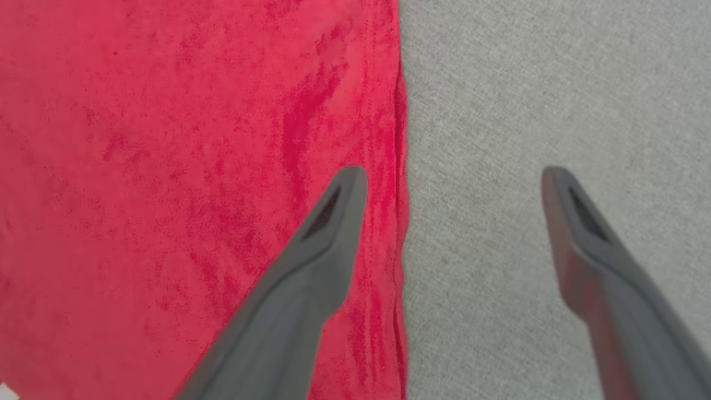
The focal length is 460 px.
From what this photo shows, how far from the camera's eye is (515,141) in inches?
9.27

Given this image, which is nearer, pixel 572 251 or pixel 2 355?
pixel 572 251

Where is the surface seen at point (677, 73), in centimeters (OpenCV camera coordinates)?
(19.8, -7.8, 24.0)

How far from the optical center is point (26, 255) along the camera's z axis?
24.3cm

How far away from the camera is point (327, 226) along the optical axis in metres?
0.096

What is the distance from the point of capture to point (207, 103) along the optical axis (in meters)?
0.238

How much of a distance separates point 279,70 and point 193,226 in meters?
0.087

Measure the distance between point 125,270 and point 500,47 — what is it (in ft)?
0.727

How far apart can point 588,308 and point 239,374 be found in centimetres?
5.9

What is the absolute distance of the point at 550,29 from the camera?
24.2cm

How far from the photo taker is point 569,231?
0.272ft

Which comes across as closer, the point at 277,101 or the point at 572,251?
the point at 572,251

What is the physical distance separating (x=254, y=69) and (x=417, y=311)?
0.148 m

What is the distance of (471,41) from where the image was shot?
240 mm

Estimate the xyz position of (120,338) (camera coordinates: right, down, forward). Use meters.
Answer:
(-0.107, 0.064, 0.239)

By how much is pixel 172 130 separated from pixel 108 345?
0.104 m

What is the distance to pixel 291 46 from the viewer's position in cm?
23.8

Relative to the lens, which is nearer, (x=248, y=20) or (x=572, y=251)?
(x=572, y=251)

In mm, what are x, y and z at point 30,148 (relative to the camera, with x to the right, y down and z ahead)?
(-154, -26, 244)

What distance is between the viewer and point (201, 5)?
0.242 meters
